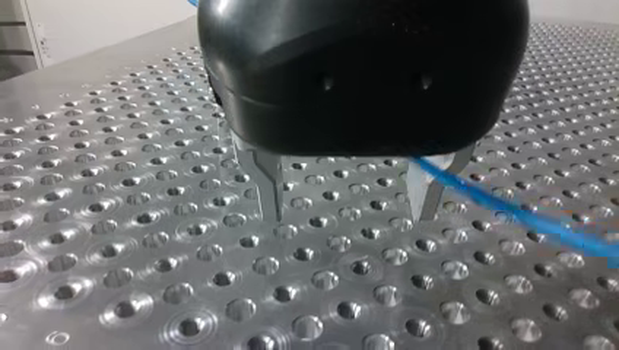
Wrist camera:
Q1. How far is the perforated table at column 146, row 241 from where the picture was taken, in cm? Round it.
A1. Approximately 15 centimeters

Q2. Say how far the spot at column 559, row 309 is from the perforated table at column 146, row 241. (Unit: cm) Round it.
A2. Approximately 14 centimeters

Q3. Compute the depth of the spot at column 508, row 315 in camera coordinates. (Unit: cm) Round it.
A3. Approximately 13 centimeters

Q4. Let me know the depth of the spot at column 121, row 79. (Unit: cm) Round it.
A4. Approximately 29 centimeters

